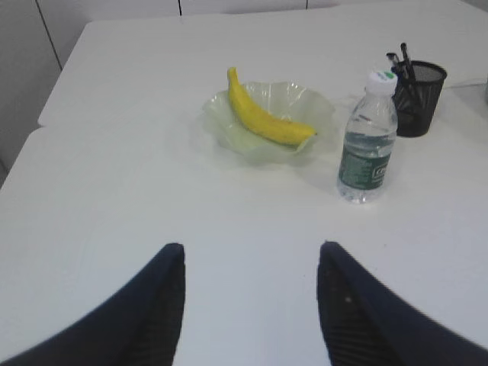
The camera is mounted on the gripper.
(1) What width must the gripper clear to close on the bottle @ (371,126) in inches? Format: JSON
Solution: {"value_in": 2.3}
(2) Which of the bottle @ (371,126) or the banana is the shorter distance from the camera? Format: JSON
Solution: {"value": "bottle"}
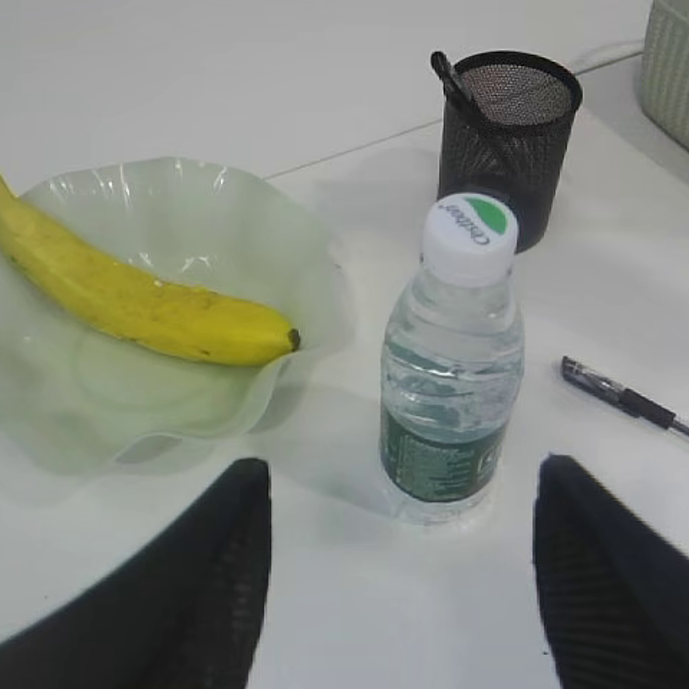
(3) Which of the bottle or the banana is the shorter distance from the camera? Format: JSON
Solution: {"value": "bottle"}
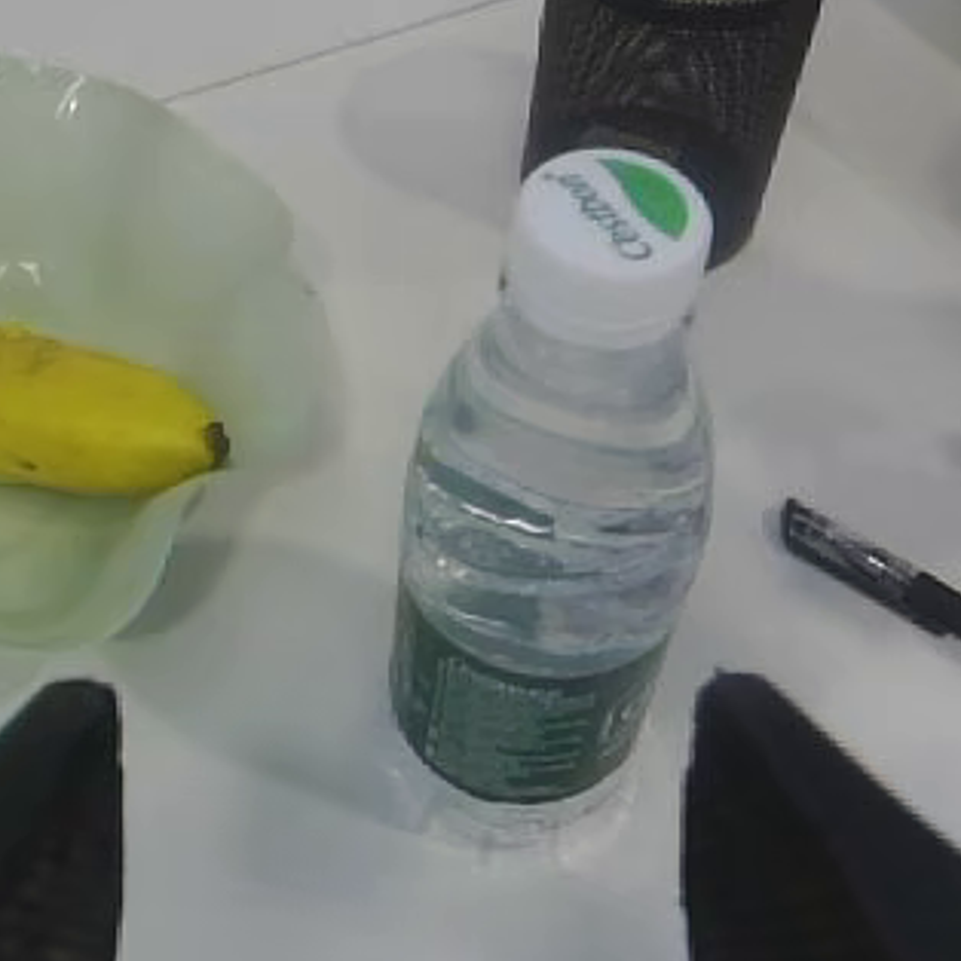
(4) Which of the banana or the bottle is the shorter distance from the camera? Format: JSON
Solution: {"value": "bottle"}
